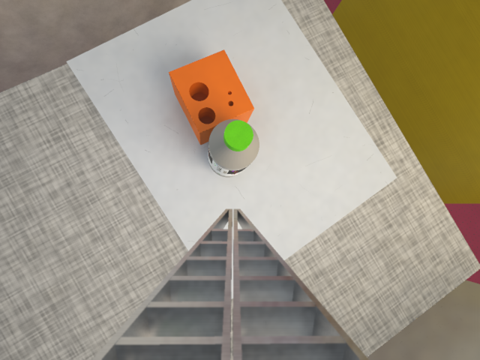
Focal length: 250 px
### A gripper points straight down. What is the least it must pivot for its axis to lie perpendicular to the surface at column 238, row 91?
about 0 deg

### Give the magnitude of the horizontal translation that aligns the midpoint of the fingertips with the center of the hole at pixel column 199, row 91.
about 15 cm

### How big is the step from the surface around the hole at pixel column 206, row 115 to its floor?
about 3 cm

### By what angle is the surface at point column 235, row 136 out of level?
about 0 deg

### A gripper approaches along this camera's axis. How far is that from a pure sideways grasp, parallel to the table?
about 81 deg

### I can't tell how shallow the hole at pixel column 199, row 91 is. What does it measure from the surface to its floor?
about 3 cm

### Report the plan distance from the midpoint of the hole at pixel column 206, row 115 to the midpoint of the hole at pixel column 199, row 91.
about 3 cm

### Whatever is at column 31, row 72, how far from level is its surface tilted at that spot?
about 90 deg

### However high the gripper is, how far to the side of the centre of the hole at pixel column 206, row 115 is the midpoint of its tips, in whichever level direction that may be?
about 12 cm

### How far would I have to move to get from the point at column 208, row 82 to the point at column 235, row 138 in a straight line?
about 12 cm

